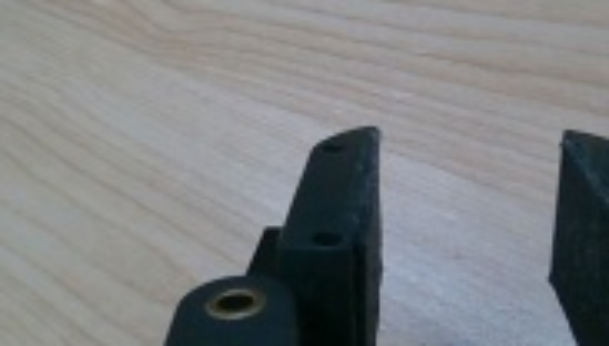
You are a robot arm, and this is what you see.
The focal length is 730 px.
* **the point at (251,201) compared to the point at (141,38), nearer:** The point at (251,201)
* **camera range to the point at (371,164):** 0.095 m
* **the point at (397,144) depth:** 0.163 m
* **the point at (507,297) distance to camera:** 0.135 m
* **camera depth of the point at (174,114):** 0.180 m
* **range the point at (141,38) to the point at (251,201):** 0.066 m
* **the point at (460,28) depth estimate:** 0.183 m
